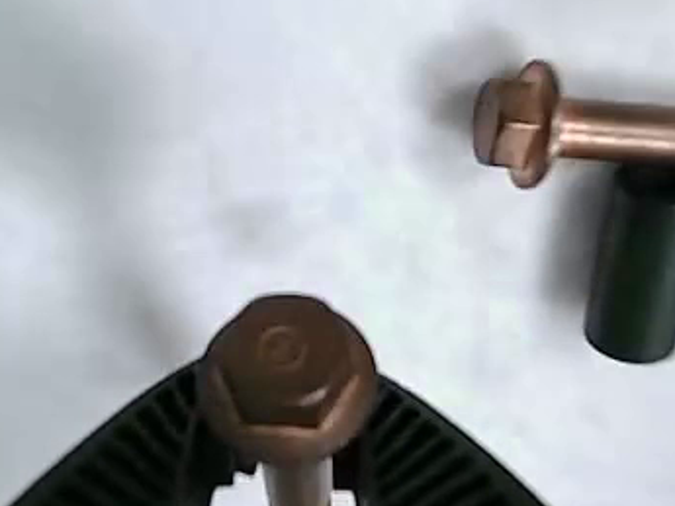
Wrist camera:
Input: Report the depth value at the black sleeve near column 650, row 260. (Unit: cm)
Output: 15.4 centimetres, roughly.
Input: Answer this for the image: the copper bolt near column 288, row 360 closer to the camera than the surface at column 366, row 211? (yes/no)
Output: yes
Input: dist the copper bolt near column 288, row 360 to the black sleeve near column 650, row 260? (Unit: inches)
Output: Estimated: 3.1 inches.
